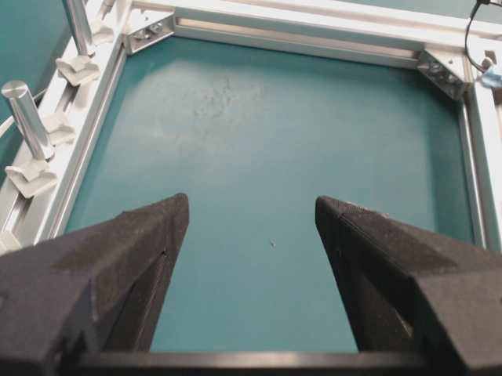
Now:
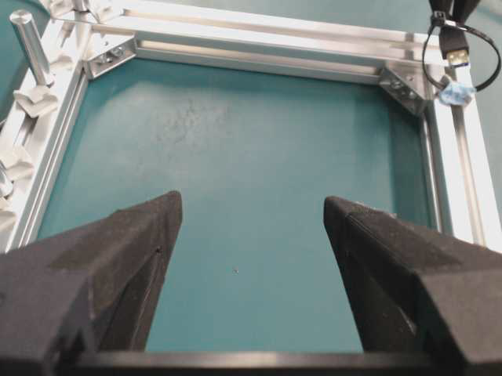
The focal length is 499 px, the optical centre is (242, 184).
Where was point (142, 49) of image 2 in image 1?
[180, 27]
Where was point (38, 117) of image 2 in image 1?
[79, 85]
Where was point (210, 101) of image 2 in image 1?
[247, 80]
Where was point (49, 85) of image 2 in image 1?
[90, 56]
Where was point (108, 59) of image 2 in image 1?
[147, 35]
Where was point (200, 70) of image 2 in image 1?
[237, 50]
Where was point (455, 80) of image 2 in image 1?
[495, 63]
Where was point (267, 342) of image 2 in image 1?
[303, 315]
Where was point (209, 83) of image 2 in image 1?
[245, 62]
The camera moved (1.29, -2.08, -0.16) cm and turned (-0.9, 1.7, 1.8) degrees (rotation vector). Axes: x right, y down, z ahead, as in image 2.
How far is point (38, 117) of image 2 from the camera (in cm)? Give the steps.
Same point in image 1: (79, 85)
Lens distortion: small
Corrected for the turn = (79, 85) rotated by (0.9, -1.7, -1.8) degrees = (59, 81)
Parallax in y = 81 - 117 = -36 px
Pixels from centre = 81 - 184 = -103 px
Depth = (focal length * move down - pixels from centre * move ahead) / parallax = (499 * (-2.08) - (-103) * (-0.16)) / (-36) = (-1037.92 - 16.48) / (-36) = -1054.4 / (-36) = 29.3 cm
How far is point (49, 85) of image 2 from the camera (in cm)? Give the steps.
Same point in image 1: (90, 56)
Lens distortion: small
Corrected for the turn = (90, 56) rotated by (0.9, -1.7, -1.8) degrees = (69, 51)
Parallax in y = 51 - 85 = -34 px
Pixels from centre = 51 - 184 = -133 px
Depth = (focal length * move down - pixels from centre * move ahead) / parallax = (499 * (-2.08) - (-133) * (-0.16)) / (-34) = (-1037.92 - 21.28) / (-34) = -1059.2 / (-34) = 31.2 cm
